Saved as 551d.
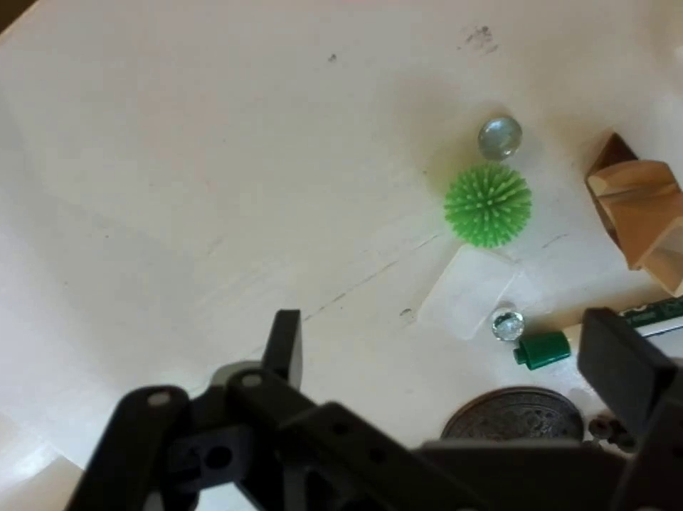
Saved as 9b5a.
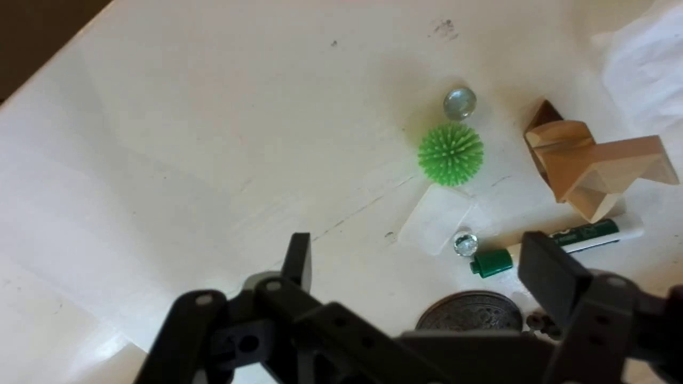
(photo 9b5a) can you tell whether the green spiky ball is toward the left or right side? right
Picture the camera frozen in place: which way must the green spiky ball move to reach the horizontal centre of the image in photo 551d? left
